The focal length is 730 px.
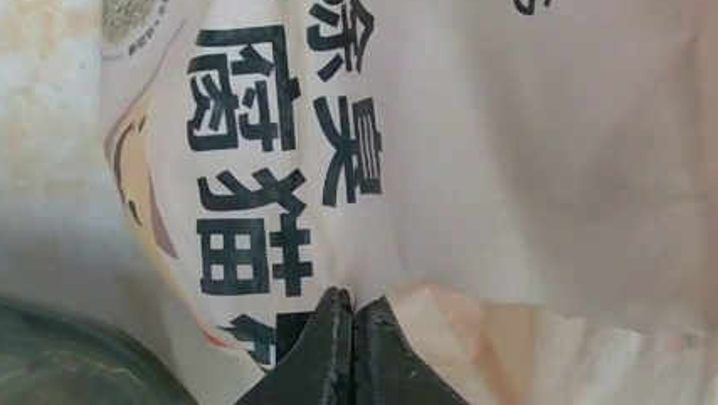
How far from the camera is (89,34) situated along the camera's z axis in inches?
12.64

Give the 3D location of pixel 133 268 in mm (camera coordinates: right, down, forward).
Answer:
(-98, 29, 314)

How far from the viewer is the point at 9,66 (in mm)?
321

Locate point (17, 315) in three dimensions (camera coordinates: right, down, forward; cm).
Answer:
(-11.7, 3.9, 24.7)

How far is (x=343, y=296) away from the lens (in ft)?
0.454

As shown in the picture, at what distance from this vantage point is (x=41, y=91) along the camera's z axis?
320mm

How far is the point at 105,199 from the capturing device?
316 millimetres

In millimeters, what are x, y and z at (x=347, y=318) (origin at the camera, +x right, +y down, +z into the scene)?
(-2, 20, 127)

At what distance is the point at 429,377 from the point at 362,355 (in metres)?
0.014

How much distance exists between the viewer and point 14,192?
0.317 m

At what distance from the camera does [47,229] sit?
0.316m

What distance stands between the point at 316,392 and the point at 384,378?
0.010m

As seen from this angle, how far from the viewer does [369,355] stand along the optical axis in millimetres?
107

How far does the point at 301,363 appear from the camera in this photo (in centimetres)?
10.2
